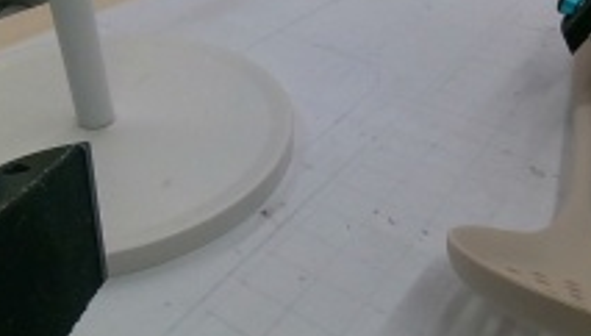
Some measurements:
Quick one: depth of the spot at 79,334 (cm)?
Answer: About 23 centimeters.
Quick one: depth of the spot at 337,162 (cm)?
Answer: About 32 centimeters.
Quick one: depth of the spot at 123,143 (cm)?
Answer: About 31 centimeters.
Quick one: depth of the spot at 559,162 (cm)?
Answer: About 33 centimeters.
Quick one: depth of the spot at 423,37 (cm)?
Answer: About 45 centimeters.
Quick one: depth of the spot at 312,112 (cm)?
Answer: About 36 centimeters.
